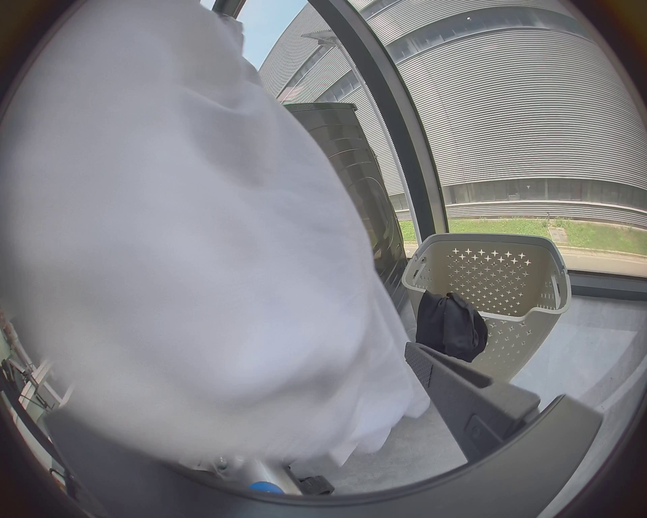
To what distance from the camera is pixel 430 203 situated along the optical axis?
0.54 m

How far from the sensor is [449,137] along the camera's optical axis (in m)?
0.48

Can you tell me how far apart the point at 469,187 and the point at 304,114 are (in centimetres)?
66.2

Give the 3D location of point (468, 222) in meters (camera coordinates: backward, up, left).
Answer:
(-0.614, 0.158, -0.631)

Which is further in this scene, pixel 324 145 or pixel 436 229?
pixel 436 229

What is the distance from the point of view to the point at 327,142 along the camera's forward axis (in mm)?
406

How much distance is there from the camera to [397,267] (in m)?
0.68

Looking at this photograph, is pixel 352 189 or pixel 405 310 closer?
pixel 352 189

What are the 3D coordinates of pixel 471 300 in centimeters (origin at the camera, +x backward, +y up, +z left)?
(-50.8, -15.4, -54.2)

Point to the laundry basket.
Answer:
(491,282)

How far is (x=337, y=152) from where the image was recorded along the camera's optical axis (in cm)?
43.2

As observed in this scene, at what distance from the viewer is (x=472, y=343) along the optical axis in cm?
23.6

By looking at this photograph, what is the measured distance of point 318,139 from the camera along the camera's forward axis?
389mm

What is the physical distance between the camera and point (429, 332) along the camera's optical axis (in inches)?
13.45

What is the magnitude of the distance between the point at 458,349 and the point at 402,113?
25.38 inches

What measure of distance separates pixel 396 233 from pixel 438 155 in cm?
36.9

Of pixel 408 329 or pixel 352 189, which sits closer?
pixel 352 189

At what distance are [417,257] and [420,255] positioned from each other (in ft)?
0.05

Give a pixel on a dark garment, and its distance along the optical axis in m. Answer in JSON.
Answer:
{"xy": [451, 325], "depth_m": 0.279}
